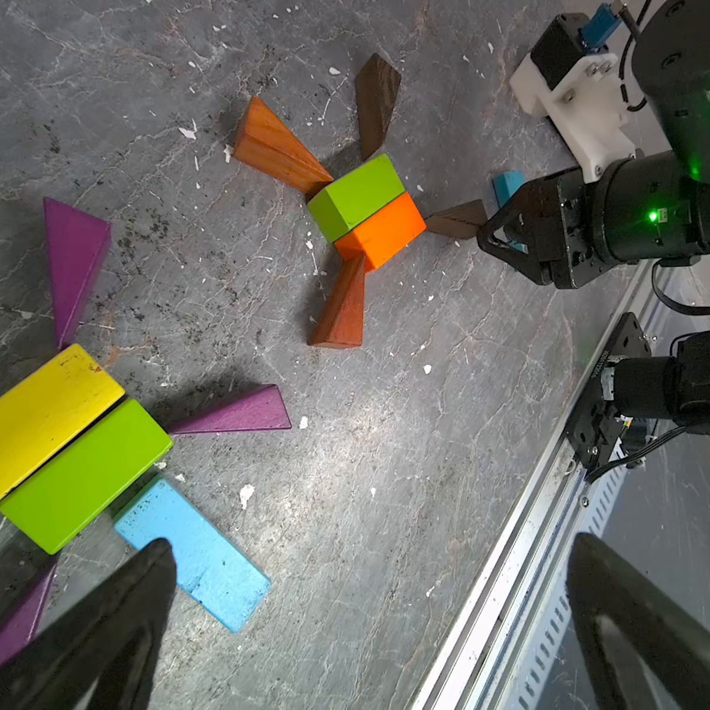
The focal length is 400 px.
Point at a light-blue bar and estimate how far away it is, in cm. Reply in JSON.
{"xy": [199, 559], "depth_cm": 20.5}
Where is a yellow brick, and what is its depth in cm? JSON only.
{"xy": [26, 422], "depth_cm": 16.2}
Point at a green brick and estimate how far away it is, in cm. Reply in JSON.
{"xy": [83, 477], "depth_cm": 17.1}
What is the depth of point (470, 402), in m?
0.34
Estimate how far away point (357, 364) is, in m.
0.28
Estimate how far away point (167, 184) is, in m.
0.23
